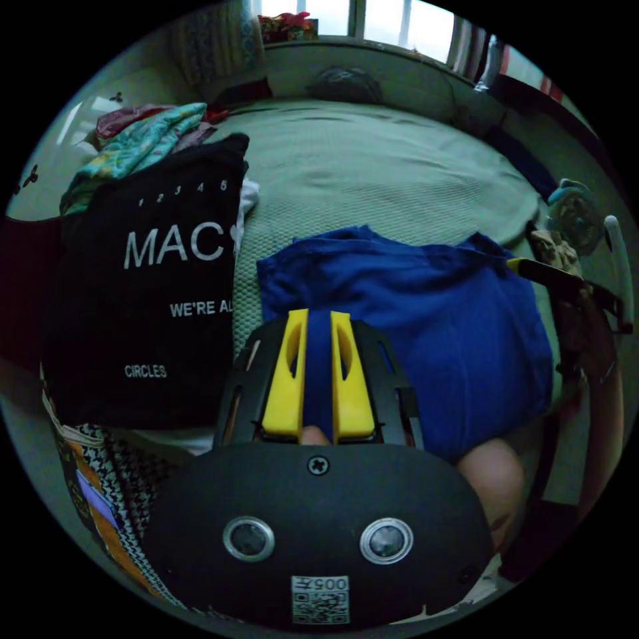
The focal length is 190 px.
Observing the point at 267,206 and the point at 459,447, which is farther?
the point at 267,206

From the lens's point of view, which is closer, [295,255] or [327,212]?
[295,255]

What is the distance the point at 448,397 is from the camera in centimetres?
22.3

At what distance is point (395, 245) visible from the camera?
10.87 inches

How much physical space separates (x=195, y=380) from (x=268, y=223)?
10.53 inches

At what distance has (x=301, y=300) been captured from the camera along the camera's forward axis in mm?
241

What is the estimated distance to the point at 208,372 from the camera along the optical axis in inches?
8.06

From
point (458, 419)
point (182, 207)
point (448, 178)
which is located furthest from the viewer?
point (448, 178)

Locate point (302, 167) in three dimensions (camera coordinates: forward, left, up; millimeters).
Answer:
(337, 48, 364)

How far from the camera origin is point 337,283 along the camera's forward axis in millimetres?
249

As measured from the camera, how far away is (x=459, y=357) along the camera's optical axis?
0.774 ft

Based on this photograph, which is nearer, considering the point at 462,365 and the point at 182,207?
the point at 182,207

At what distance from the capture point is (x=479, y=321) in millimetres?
251

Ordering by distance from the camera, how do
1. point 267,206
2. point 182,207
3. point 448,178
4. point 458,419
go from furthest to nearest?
point 448,178 > point 267,206 > point 458,419 > point 182,207

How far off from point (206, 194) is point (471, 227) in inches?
20.49

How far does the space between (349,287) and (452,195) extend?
426 millimetres

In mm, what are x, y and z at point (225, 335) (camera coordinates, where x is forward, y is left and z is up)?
(229, 130, -13)

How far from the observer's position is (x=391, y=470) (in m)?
0.04

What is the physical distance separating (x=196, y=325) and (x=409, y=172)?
56.8 centimetres

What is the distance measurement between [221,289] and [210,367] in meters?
0.10

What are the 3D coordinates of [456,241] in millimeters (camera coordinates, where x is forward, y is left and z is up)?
(297, -270, 168)

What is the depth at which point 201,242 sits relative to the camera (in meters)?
0.19

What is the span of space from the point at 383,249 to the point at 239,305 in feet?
0.78
